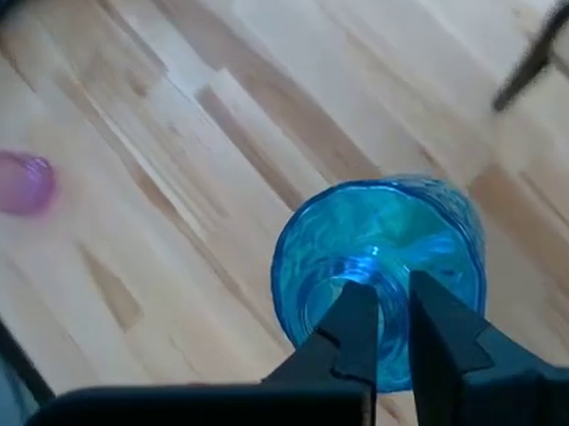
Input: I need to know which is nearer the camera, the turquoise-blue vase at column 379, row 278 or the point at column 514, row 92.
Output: the turquoise-blue vase at column 379, row 278
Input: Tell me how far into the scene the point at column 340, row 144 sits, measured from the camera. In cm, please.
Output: 41.8 cm
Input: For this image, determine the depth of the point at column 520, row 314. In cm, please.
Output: 36.1 cm
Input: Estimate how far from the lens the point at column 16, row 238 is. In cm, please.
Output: 51.9 cm
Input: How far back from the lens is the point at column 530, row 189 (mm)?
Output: 364 mm
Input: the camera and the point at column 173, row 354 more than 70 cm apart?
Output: no
